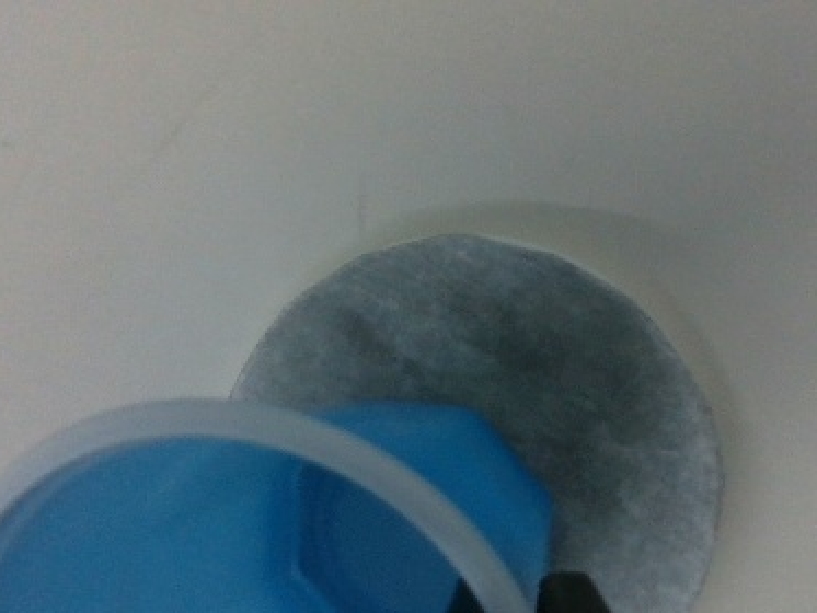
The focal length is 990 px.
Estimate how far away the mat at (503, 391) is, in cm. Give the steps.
Real span ≈ 8.1 cm
Edges: (325, 278), (717, 527)
Apparent span = sqrt((717 - 325)^2 + (527 - 278)^2) = 464 px
Depth = focal length * real span / apparent span = 990 * 8.1 / 464 = 17.3 cm
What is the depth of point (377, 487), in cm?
17.2
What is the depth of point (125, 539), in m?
0.164
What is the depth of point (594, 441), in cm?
17.1
